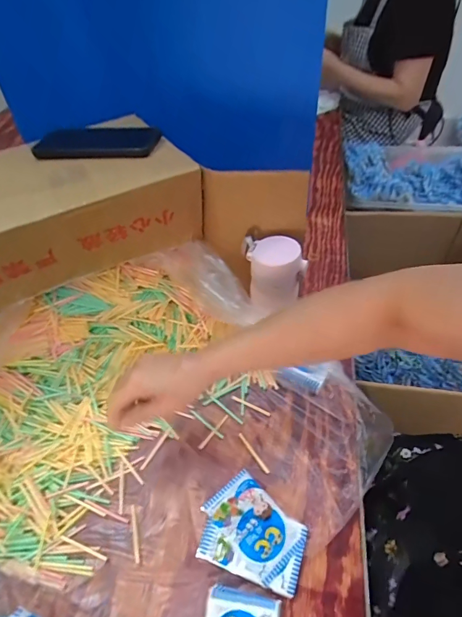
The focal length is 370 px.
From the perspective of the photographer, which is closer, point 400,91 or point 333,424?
point 333,424

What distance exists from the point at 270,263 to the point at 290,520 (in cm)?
30.5

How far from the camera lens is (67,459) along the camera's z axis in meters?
0.48

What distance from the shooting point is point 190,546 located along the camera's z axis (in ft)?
1.38

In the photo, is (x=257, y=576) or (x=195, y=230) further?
(x=195, y=230)

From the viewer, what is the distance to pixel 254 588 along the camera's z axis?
0.39m

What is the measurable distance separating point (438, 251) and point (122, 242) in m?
0.95

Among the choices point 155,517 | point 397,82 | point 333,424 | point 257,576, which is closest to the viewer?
point 257,576

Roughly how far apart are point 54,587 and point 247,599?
21.3 cm

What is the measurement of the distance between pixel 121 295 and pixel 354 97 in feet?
4.28

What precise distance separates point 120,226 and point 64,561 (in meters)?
0.40

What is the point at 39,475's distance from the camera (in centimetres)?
46.3

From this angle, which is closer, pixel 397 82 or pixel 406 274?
pixel 406 274

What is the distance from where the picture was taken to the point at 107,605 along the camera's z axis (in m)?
0.39

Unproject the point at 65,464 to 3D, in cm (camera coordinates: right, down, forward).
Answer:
(-21.7, 20.4, 48.3)

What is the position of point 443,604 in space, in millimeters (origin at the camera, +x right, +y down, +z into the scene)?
(168, 233, 290)

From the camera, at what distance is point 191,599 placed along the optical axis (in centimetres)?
38.9

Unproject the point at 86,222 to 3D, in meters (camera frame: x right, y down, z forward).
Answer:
(-0.175, -0.103, 0.445)

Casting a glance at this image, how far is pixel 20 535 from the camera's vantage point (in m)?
0.43

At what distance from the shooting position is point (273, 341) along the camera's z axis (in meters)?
0.38

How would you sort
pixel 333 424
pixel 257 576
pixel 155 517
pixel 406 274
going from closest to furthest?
pixel 406 274 < pixel 257 576 < pixel 155 517 < pixel 333 424

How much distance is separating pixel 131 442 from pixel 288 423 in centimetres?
21.7

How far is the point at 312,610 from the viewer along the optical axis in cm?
38.1
